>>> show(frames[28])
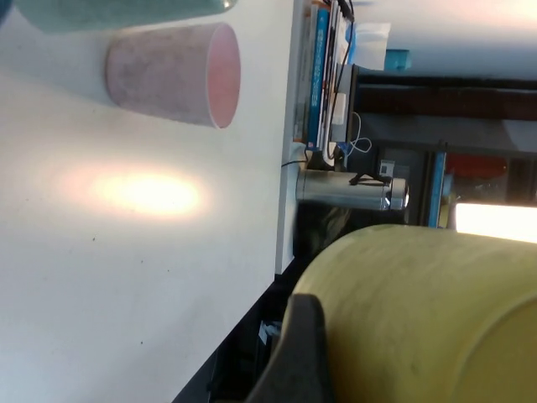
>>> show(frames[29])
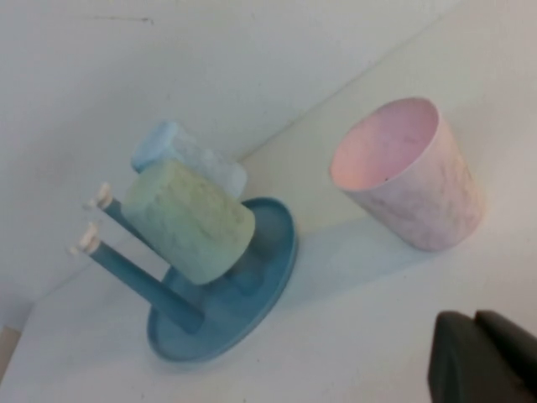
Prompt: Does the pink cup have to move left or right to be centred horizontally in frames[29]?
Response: left

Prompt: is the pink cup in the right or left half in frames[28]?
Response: left

